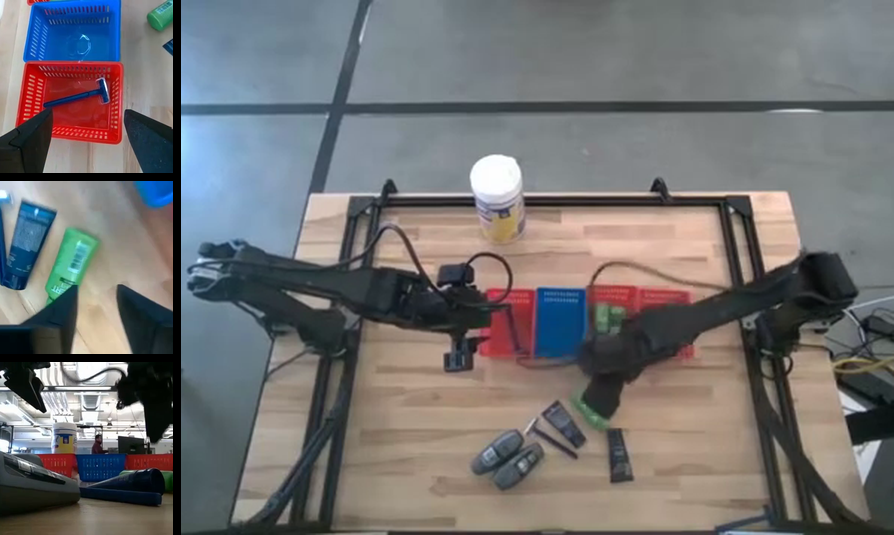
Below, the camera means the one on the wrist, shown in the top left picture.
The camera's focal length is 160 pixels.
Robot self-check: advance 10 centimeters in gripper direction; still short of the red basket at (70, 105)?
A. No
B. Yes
B
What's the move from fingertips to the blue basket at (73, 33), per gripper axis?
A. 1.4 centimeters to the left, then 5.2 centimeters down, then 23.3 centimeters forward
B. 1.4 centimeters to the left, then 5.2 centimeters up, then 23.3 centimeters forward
B
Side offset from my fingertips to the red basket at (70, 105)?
1.8 centimeters to the left
